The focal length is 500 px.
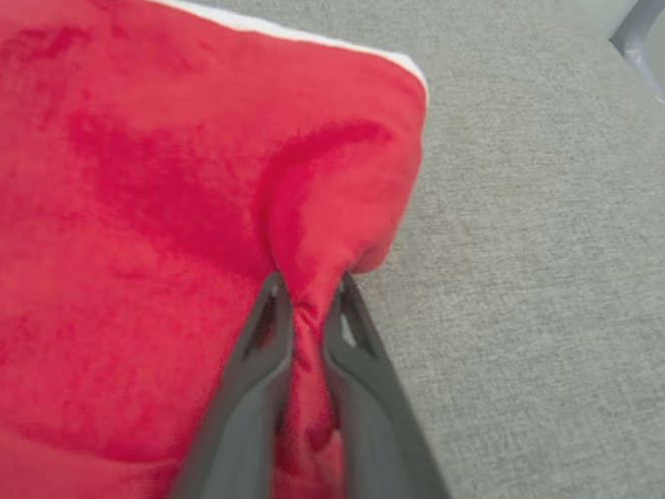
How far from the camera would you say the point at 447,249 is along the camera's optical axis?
0.16 m

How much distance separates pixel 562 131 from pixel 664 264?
63 millimetres

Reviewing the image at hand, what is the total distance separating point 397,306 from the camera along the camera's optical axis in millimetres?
147

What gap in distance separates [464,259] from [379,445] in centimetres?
10.4

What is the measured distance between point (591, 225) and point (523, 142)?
0.131ft

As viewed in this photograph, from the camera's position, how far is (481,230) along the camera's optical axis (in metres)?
0.17

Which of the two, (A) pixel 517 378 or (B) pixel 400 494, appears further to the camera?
(A) pixel 517 378

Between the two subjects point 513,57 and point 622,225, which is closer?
point 622,225

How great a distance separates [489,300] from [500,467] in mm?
47

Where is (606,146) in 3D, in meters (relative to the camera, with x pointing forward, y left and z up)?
(0.208, -0.109, 0.041)

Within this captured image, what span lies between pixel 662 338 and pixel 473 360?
0.216 feet

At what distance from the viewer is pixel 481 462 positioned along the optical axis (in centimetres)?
13.0

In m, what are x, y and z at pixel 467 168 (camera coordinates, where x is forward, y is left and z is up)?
(0.182, -0.048, 0.029)

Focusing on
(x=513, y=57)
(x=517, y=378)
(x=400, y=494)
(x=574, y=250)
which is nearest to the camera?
(x=400, y=494)

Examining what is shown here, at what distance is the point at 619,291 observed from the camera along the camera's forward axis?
168 millimetres

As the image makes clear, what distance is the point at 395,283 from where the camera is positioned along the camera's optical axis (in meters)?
0.15

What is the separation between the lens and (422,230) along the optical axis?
16.3cm

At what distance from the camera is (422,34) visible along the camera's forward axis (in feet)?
0.73

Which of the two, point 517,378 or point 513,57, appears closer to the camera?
point 517,378

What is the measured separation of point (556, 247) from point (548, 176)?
1.24 inches

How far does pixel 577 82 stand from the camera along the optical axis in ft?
0.75

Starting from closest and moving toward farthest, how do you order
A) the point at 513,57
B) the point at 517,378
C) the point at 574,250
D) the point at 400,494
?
the point at 400,494 → the point at 517,378 → the point at 574,250 → the point at 513,57

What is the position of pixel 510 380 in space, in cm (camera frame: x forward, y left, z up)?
(14.3, -4.9, -3.6)
